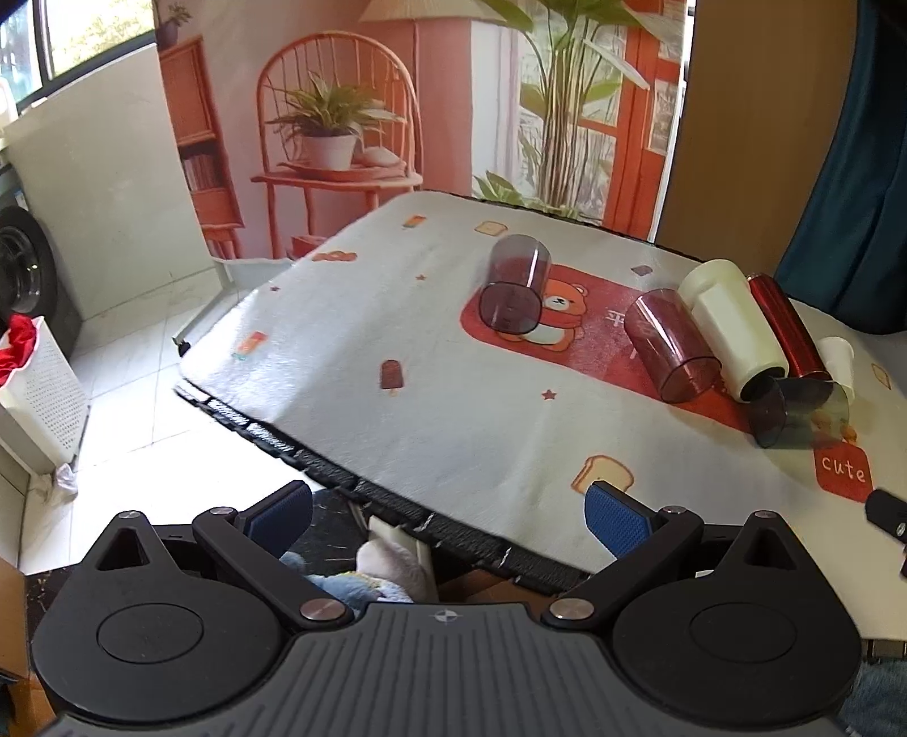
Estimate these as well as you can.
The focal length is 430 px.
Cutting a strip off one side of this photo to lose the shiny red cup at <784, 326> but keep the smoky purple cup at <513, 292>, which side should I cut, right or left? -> Right.
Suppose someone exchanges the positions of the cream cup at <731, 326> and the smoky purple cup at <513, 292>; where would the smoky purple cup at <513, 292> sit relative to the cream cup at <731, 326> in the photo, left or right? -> Right.
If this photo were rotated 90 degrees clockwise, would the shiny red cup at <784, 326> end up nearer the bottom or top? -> Bottom.
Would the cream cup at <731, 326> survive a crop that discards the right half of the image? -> No.
